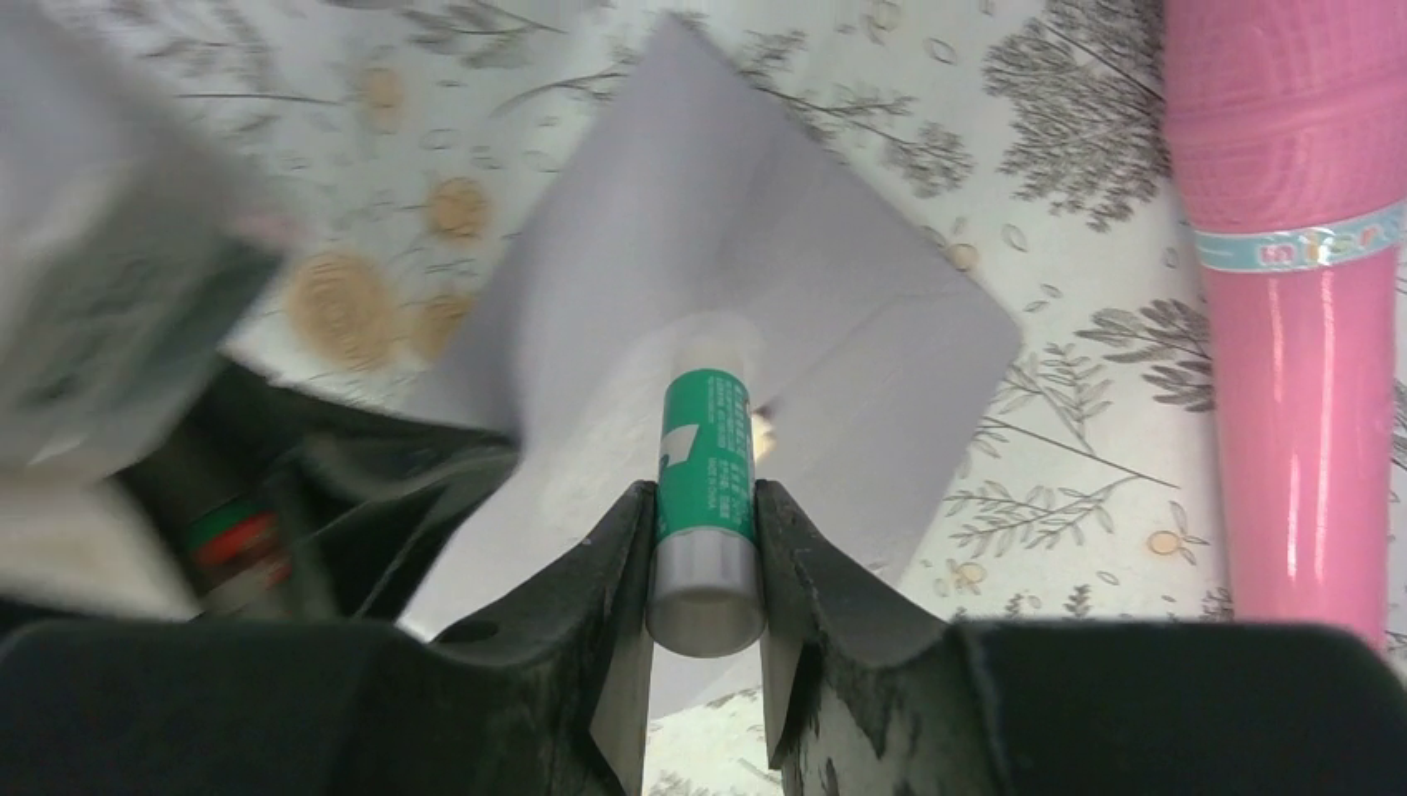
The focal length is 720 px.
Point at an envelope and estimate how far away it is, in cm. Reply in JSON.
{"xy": [705, 228], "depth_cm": 20.2}
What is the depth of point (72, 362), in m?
0.079
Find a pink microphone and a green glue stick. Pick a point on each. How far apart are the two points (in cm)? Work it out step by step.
Pink microphone: pixel (1286, 67), depth ≈ 13.5 cm
Green glue stick: pixel (705, 617), depth ≈ 11.5 cm
Difference across the image ≈ 14.8 cm
Depth difference = 13.5 − 11.5 = 2.0 cm
Distance = √(difference across the image² + depth difference²) = √(14.8² + 2.0²) = 14.9 cm
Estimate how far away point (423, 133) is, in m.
0.206
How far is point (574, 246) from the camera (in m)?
0.210
